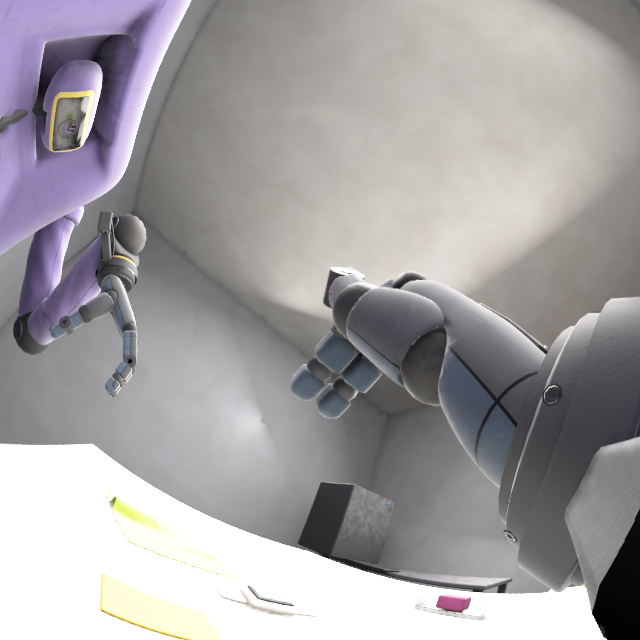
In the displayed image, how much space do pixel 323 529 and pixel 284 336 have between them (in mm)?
2000

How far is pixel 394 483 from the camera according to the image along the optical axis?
8.607ft

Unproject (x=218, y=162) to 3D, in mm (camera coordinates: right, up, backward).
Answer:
(-779, 1209, -1760)

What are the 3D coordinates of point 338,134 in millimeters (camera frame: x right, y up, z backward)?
(113, 1136, -1407)

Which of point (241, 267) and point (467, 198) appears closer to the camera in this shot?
point (467, 198)

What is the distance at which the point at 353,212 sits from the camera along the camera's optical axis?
1.763m

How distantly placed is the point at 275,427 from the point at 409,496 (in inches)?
62.86

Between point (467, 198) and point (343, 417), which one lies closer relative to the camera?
point (467, 198)

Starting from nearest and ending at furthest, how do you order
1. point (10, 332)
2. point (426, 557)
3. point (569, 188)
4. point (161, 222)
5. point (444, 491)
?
point (569, 188), point (10, 332), point (426, 557), point (444, 491), point (161, 222)

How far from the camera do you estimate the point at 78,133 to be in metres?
0.165

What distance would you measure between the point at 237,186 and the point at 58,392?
85.79 inches

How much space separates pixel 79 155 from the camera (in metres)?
0.230

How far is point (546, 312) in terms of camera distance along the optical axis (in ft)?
5.525

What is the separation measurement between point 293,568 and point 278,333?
2.616 metres

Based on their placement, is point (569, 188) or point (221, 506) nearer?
point (569, 188)

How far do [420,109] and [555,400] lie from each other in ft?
5.627

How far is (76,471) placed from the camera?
259 mm

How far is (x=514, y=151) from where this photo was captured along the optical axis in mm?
1086

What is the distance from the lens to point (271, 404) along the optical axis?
257.9 cm

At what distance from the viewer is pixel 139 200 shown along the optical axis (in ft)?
7.373

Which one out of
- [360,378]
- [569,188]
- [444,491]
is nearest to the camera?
[360,378]

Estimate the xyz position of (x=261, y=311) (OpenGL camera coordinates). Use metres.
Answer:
(-0.615, 0.089, -2.829)

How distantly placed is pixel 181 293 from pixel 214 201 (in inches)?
37.95
